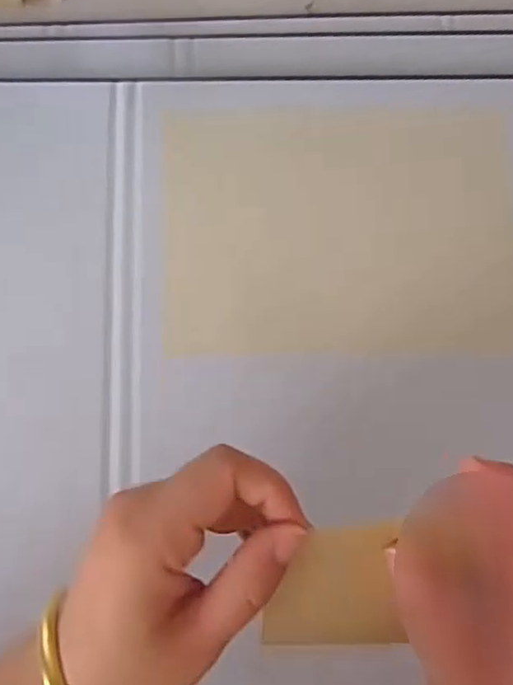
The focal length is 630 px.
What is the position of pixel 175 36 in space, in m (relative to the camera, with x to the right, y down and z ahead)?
(-0.058, -0.217, 0.421)

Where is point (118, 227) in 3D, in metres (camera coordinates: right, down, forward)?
(-0.087, -0.073, 0.387)

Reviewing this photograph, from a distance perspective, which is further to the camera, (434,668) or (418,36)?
(418,36)

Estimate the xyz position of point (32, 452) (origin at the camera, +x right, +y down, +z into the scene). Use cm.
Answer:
(-21.4, 10.1, 60.8)

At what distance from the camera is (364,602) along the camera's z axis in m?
0.270

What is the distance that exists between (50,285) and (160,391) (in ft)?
0.940

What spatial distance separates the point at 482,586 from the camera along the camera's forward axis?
0.252 meters

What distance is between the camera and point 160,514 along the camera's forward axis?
0.769 feet

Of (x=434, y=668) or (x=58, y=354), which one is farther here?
(x=58, y=354)

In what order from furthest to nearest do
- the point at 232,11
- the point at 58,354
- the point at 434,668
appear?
the point at 58,354 → the point at 232,11 → the point at 434,668

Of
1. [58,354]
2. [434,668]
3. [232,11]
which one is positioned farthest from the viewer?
[58,354]

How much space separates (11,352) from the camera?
59.2cm

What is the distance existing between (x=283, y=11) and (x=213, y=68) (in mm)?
74

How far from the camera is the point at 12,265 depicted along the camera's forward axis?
58.2cm

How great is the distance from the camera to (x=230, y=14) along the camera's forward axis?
43.1 cm

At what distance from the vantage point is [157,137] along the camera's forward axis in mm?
398

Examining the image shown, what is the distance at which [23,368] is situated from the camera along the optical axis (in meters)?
0.601

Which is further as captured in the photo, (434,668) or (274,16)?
(274,16)

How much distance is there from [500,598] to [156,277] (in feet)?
0.801

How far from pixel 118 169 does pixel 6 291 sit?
0.248m

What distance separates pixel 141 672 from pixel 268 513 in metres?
0.069

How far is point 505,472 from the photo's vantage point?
0.243m

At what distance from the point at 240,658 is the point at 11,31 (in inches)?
16.79
